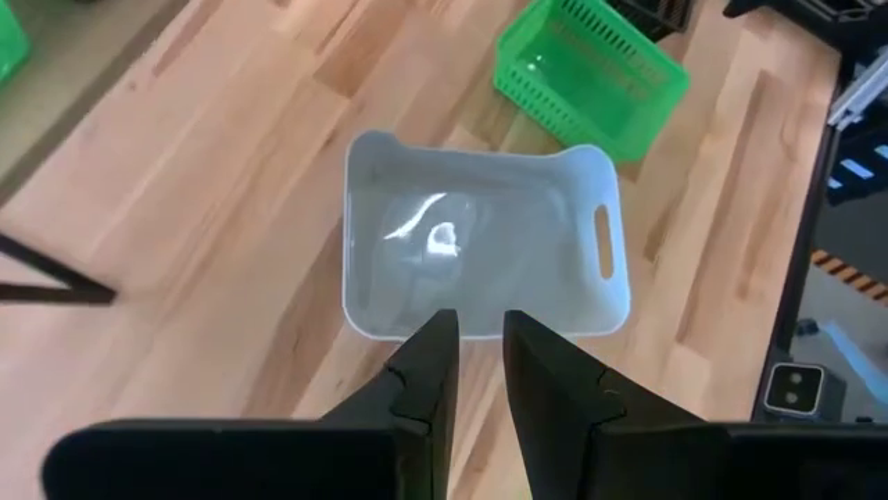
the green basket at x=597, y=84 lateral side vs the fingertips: right
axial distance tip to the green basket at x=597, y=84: 0.384 metres
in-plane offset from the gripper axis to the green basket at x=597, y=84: 0.139 metres to the right and 0.063 metres up
